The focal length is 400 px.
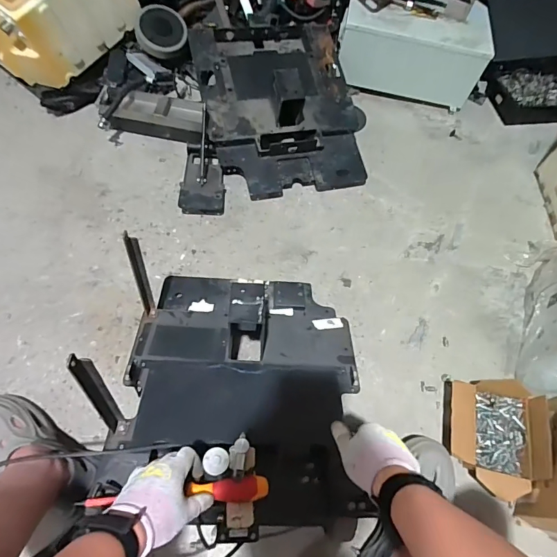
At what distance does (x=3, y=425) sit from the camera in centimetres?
69.5

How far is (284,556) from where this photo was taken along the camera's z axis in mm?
703

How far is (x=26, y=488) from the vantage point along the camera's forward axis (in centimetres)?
51.5

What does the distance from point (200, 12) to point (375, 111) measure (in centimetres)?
65.4

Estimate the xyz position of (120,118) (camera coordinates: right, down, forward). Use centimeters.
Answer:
(-43.5, -43.8, 108.7)

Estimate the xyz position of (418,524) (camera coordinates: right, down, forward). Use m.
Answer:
(0.136, 0.239, 0.385)

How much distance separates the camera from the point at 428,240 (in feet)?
3.462

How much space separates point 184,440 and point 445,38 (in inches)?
47.66

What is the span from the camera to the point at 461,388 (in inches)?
32.27

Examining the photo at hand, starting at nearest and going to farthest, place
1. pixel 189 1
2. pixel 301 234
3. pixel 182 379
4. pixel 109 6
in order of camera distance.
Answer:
1. pixel 182 379
2. pixel 301 234
3. pixel 109 6
4. pixel 189 1

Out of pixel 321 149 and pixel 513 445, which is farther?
pixel 321 149

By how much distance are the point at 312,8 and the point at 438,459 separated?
1.320m

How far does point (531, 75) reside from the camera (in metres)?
1.275

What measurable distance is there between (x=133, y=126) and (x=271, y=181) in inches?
16.36

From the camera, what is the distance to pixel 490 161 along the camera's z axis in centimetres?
119.8

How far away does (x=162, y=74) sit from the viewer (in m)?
1.194

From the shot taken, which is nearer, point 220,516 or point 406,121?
point 220,516

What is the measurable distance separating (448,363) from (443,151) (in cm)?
67.0

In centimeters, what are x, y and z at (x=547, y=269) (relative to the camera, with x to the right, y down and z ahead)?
(67.1, -2.3, 98.8)

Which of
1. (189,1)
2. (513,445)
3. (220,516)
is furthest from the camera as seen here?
(189,1)

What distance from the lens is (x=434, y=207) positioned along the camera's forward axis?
3.675 feet

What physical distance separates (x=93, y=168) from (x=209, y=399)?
76.6 centimetres

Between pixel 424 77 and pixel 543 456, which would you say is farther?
pixel 424 77
